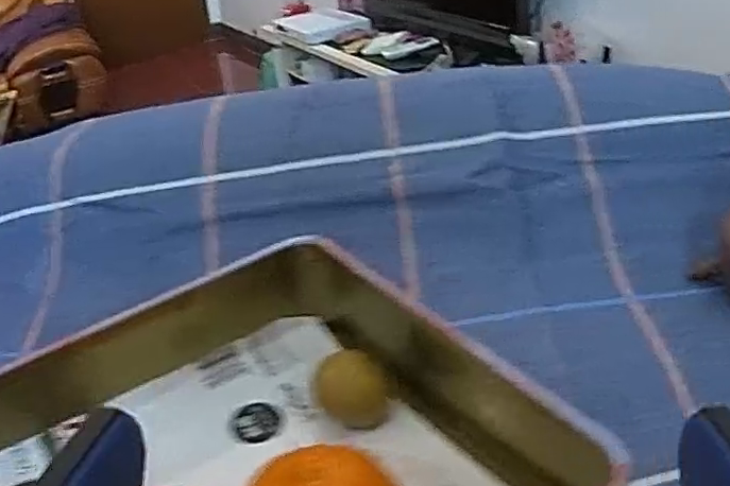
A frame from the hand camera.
The kiwi at (353, 391) is roughly 2.8 centimeters across.
From the lens, the kiwi at (353, 391) is about 20.6 centimeters away.
